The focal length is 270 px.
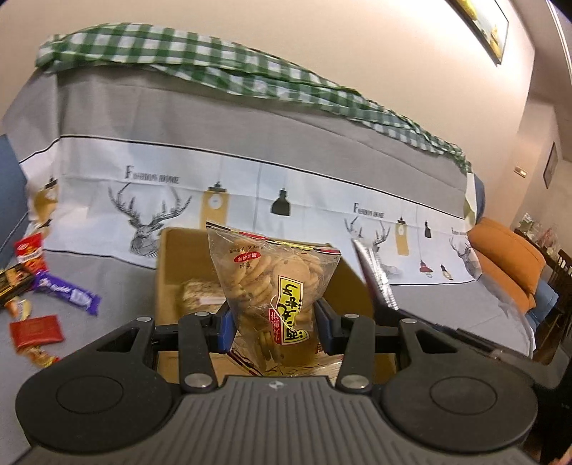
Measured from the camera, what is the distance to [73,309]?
0.905 feet

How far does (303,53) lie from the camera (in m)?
0.65

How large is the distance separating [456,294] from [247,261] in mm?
892

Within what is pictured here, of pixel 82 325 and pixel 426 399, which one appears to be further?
pixel 82 325

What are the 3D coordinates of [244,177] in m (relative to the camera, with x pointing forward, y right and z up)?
(0.612, -0.096, 0.129)

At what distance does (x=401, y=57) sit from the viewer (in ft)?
2.48

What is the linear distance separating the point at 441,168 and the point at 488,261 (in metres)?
0.49

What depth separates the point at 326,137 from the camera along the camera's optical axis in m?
0.68

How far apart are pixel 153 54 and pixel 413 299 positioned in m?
0.87

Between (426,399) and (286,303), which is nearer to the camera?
(426,399)

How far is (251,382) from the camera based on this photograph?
0.06 meters

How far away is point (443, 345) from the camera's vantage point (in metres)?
0.07

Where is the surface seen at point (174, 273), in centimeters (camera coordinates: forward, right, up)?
(36.0, -16.2, -5.9)

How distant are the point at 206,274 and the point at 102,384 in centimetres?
34.7

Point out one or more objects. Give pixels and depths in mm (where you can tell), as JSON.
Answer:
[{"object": "red-white packet", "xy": [31, 252]}, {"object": "purple chocolate bar", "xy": [67, 291], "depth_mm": 273}, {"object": "open cardboard box", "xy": [168, 272]}, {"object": "orange cushion", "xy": [507, 261]}, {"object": "red packet", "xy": [35, 330]}]

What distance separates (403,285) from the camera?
70.7cm

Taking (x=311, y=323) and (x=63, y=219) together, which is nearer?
(x=311, y=323)

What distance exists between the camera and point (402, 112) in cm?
84.3
